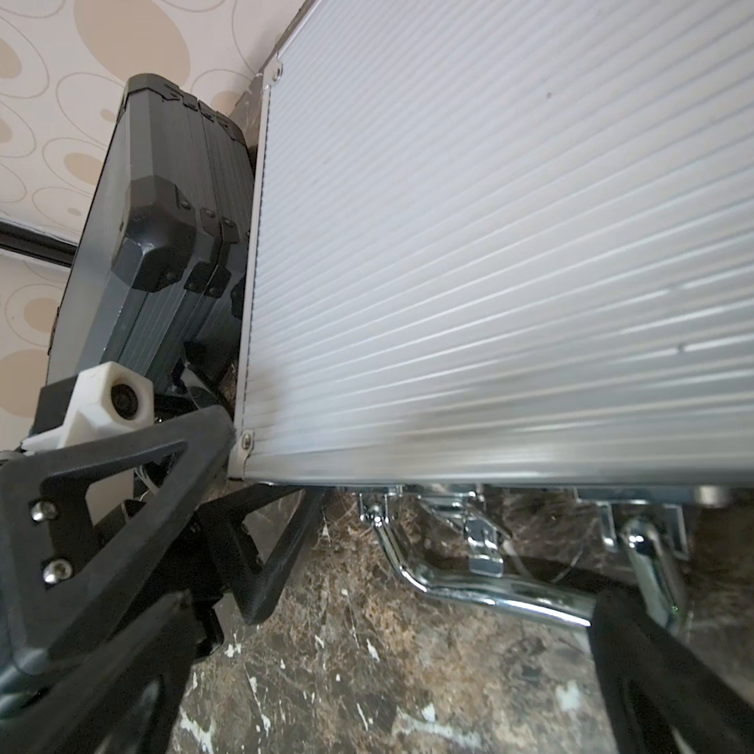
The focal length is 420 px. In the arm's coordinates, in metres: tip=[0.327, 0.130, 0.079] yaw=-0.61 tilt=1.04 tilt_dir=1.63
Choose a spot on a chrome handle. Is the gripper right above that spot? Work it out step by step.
Chrome handle: at (475, 595)
Spot straight below the gripper: (539, 580)
Gap right in the picture: about -0.023 m
Gap up in the picture: about -0.007 m
Picture right, in the arm's axes = (cos(yaw), sin(yaw)) = (cos(-0.61), sin(-0.61)) = (0.820, -0.573)
Picture up, in the arm's axes = (-sin(yaw), cos(yaw)) = (0.573, 0.820)
Move = gap right * picture right + gap up * picture up = -0.023 * (0.820, -0.573) + (-0.007) * (0.573, 0.820) = (-0.023, 0.007) m
Goal = tip + move = (0.327, 0.130) + (-0.023, 0.007) = (0.304, 0.137) m
Distance to move = sqrt((-0.023)^2 + 0.007^2) = 0.024 m
Lined up (within 0.02 m)? 0.024 >= 0.02, so no
